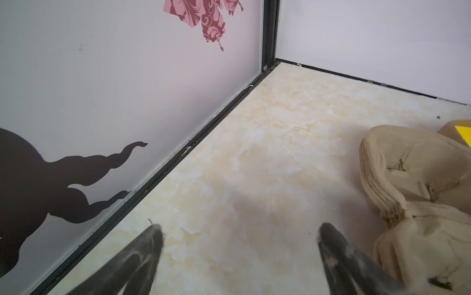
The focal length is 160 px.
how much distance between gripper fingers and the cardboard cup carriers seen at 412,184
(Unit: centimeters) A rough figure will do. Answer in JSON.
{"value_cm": 23}

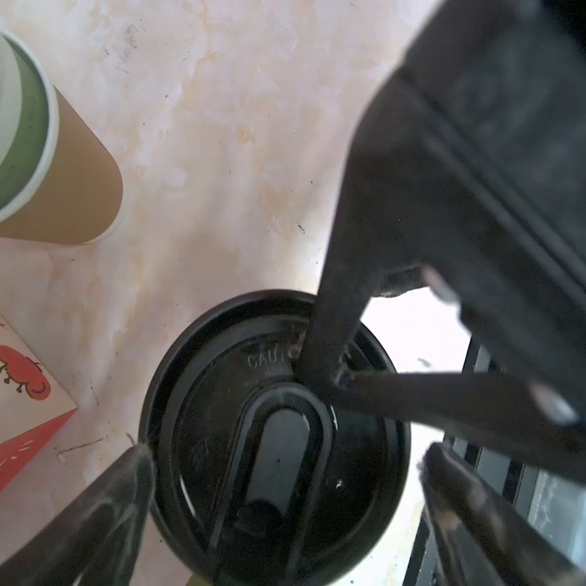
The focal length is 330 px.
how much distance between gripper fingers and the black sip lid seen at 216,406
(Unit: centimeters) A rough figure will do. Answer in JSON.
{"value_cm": 3}

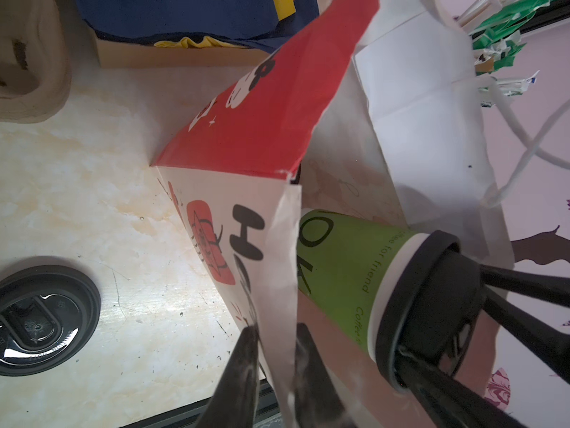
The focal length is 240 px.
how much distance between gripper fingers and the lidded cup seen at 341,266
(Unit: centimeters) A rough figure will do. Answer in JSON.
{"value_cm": 7}

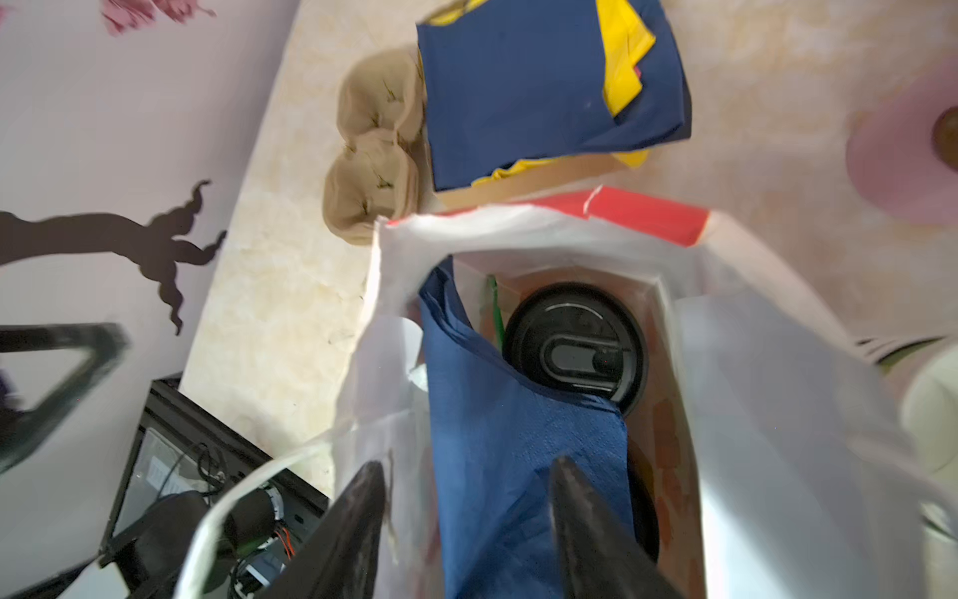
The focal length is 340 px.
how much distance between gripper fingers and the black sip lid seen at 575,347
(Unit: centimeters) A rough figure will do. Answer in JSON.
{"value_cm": 13}

